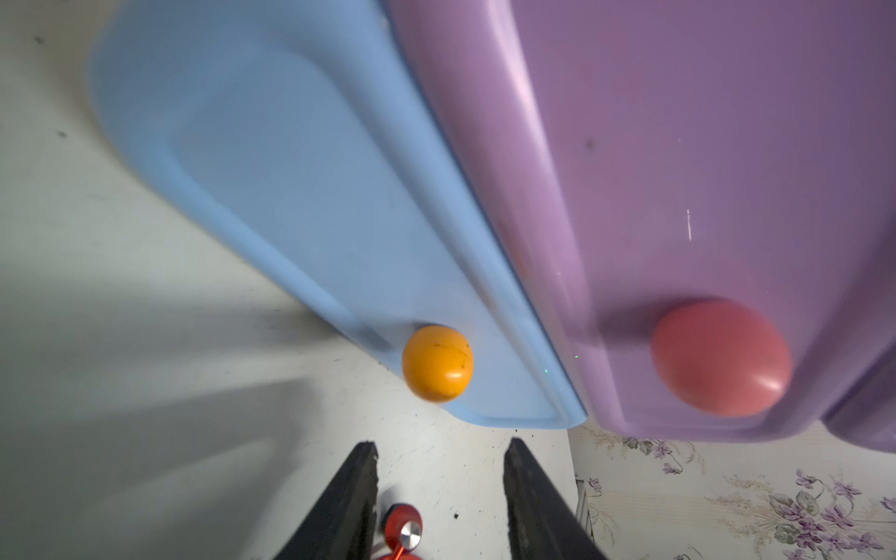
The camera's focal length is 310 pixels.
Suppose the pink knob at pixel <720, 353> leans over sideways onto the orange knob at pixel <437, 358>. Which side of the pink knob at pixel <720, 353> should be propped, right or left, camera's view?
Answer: left
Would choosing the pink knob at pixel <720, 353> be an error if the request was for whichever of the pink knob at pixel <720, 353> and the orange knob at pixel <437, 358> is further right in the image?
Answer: no
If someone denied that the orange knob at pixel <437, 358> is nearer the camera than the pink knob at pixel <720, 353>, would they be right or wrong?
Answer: right
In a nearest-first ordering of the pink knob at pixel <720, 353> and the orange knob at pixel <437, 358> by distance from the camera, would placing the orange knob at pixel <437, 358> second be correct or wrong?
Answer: correct
